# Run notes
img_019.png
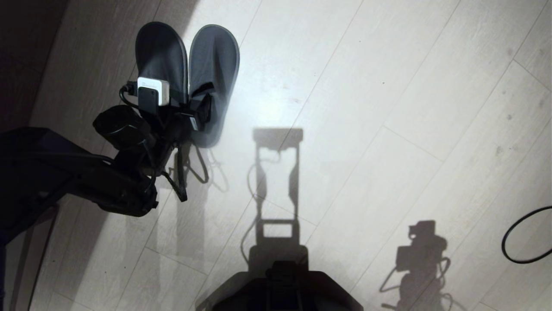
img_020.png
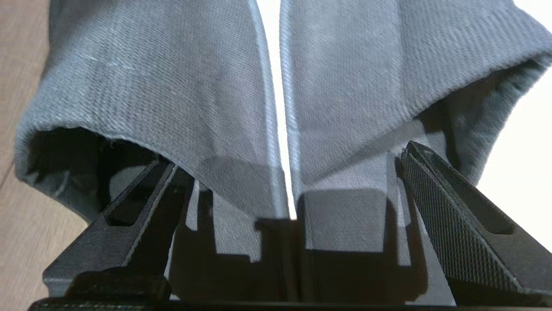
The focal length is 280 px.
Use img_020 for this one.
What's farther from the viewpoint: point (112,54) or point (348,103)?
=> Point (348,103)
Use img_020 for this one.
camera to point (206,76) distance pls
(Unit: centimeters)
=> Approx. 11 centimetres
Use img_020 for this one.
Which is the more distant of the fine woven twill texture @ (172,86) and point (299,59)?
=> Point (299,59)
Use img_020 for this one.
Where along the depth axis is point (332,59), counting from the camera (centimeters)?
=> Approx. 13 centimetres
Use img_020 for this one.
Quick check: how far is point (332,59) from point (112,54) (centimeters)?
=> Approx. 9 centimetres
